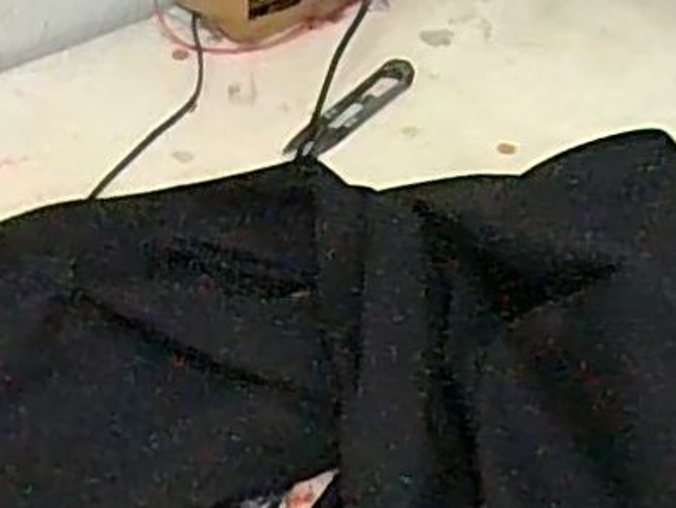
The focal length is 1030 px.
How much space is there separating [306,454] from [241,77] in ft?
0.965

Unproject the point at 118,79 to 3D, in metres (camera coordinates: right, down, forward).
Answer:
(-0.137, -0.109, 0.637)

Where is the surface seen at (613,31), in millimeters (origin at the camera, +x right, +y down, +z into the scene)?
(189, -153, 704)

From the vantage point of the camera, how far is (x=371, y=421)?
0.413m

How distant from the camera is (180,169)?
583 millimetres

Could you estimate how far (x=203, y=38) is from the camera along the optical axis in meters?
0.673

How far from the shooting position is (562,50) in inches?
27.23

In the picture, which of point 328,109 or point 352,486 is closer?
point 352,486

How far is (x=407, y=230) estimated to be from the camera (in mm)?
484

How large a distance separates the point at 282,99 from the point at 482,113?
4.88 inches

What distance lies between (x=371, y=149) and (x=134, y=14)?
0.203 meters

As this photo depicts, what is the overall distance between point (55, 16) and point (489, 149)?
0.936 ft

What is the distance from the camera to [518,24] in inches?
28.01

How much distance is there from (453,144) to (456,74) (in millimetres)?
76

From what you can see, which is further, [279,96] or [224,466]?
[279,96]

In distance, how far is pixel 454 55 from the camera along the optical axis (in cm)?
68.0

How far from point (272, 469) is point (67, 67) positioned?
0.335m

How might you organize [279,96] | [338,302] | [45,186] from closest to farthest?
[338,302]
[45,186]
[279,96]

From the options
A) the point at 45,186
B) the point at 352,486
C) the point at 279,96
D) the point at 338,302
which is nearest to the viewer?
the point at 352,486

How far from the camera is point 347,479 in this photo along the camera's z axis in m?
0.400

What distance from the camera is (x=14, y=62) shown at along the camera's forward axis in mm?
640

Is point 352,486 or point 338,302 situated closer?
point 352,486

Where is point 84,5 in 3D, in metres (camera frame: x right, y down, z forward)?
(-0.163, -0.160, 0.656)
